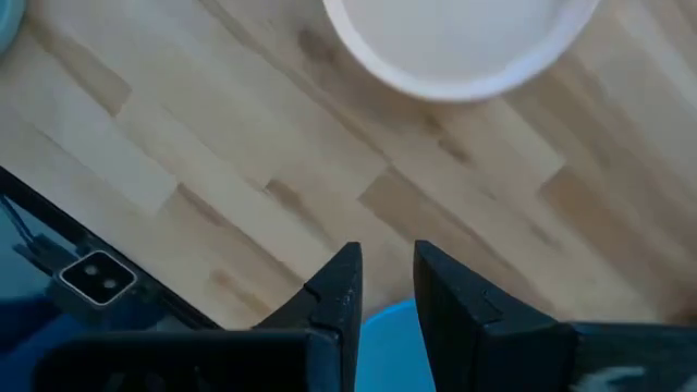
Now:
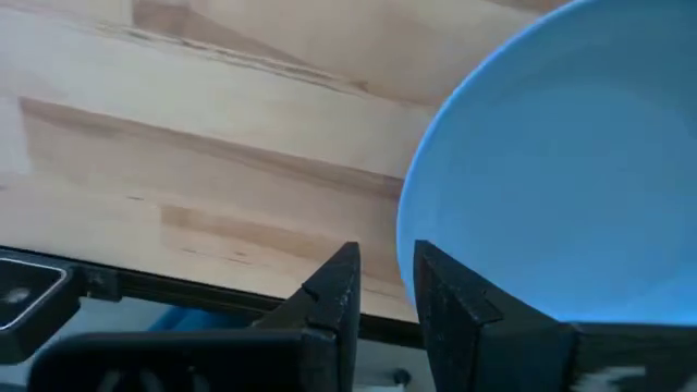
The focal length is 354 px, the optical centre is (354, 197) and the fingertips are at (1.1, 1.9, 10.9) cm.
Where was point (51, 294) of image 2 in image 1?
[128, 290]
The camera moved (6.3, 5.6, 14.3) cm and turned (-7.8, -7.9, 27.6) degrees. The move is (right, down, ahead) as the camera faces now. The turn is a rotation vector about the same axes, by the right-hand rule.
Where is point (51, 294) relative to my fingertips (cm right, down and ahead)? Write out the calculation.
Same point in image 1: (128, 290)
Lens distortion: small
Without the rotation = (128, 290) rotated by (7.8, 7.9, -27.6) degrees = (247, 310)
Parallax in x = 247 - 51 = 196 px
Pixels from centre = 247 - 354 = -107 px
Depth = (focal length * move right - pixels from centre * move ahead) / parallax = (354 * 6.3 - (-107) * 14.3) / 196 = (2230.2 - (-1530.1)) / 196 = 3760.3 / 196 = 19.2 cm
Right of the camera ≈ -16.7 cm
Down from the camera ≈ 5.4 cm
From the fingertips = (right, down, depth) - fingertips = (-16.7, 5.4, 19.2) - (1.1, 1.9, 10.9) = (-17.8, 3.5, 8.3) cm
Between the fingers? no
